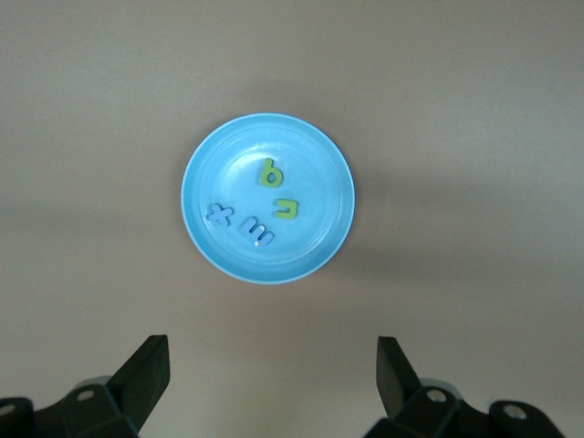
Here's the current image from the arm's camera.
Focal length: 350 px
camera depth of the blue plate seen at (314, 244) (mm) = 437
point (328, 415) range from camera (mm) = 515
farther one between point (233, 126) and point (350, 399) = point (350, 399)
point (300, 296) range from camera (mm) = 466
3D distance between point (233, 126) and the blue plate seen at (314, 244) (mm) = 168
